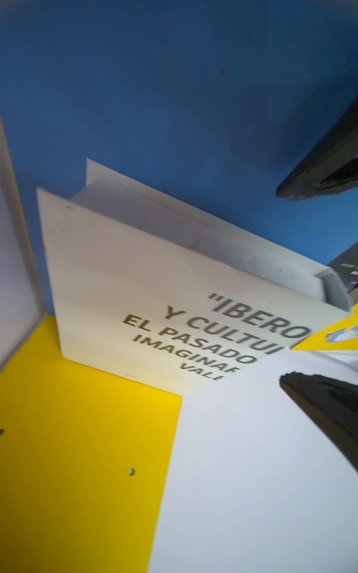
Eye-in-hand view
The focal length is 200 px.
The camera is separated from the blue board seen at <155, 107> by 94mm.
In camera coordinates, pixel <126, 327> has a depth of 161mm.
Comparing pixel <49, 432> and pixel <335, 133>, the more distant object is pixel <49, 432>.
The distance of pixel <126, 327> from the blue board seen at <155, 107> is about 136mm.
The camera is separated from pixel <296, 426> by 369mm.
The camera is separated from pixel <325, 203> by 107mm.
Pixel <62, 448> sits 204mm from the camera.
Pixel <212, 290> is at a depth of 112mm.
